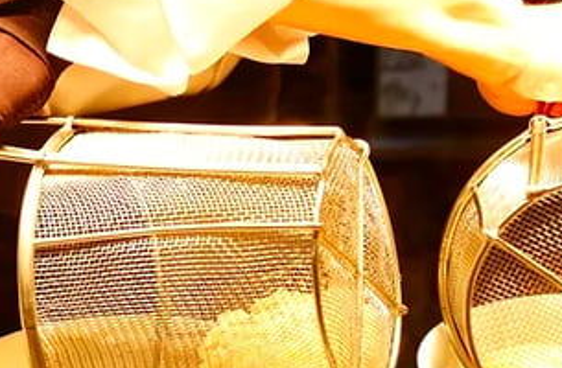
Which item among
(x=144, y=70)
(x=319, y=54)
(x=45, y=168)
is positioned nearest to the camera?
(x=45, y=168)

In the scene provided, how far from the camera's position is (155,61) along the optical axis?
3.79 ft

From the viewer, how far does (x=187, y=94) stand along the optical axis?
1.50m

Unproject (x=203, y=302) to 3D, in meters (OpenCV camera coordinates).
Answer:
(-0.06, 0.09, 1.03)

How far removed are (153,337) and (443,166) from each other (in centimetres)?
152

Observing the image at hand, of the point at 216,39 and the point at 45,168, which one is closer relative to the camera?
the point at 45,168

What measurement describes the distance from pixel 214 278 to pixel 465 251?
21 cm

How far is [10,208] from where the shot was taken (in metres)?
1.46

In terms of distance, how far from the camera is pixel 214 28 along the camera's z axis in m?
1.16

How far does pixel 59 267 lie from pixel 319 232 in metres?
0.19

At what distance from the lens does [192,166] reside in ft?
3.30

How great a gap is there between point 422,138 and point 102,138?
151cm

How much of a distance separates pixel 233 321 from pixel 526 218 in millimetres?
271

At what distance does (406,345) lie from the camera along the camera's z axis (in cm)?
235

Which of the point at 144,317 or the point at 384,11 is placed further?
the point at 384,11

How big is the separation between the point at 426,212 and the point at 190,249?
4.92 feet

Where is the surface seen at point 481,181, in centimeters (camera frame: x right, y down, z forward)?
(16, 0, 110)

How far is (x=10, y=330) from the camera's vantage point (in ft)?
5.06

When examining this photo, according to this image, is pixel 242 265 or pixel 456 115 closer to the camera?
pixel 242 265

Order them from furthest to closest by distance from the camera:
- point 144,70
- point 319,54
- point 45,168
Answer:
point 319,54, point 144,70, point 45,168

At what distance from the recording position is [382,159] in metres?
2.49

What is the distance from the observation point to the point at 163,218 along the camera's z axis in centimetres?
104

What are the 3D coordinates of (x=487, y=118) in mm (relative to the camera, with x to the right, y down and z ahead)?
(370, -117, 2517)
